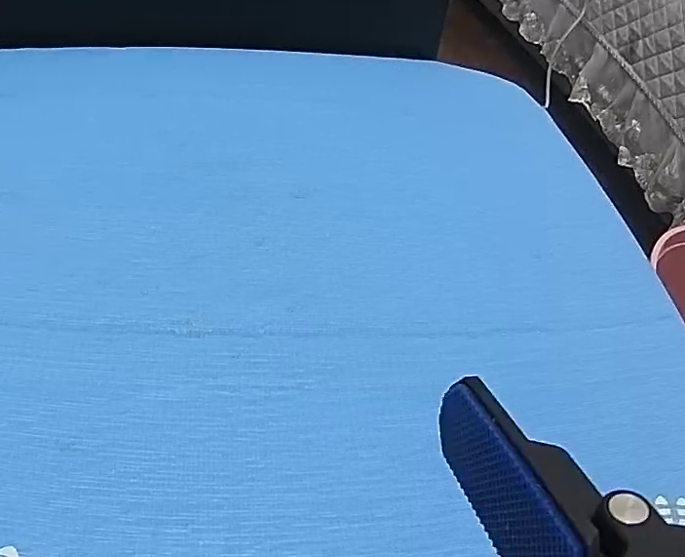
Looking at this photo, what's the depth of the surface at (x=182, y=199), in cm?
About 34.3 cm
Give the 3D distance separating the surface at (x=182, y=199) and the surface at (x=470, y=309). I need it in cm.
About 17.8 cm
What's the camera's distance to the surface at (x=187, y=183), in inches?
About 13.9 in
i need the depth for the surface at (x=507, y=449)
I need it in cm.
About 9.3 cm
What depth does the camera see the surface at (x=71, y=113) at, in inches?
About 14.9 in
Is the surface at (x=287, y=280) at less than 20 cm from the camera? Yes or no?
No
